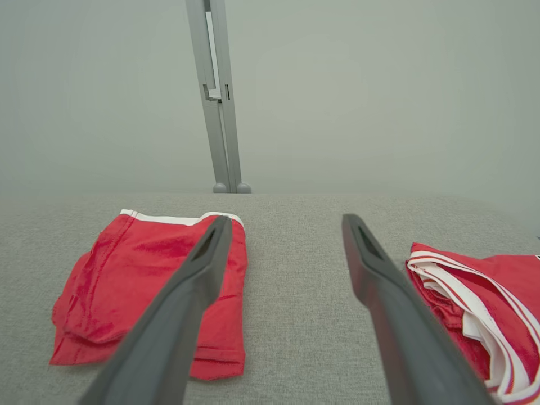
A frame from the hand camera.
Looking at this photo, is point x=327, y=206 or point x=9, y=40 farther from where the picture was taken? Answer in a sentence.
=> It would be point x=9, y=40.
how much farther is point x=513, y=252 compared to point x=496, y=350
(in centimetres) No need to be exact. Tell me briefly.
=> Approximately 13 cm.
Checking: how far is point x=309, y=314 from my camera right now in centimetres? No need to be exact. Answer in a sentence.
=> It's roughly 26 cm from the lens.
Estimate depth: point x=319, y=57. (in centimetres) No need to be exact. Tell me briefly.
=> Depth: 62 cm.
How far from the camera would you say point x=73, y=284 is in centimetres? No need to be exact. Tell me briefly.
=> Maybe 24 cm.
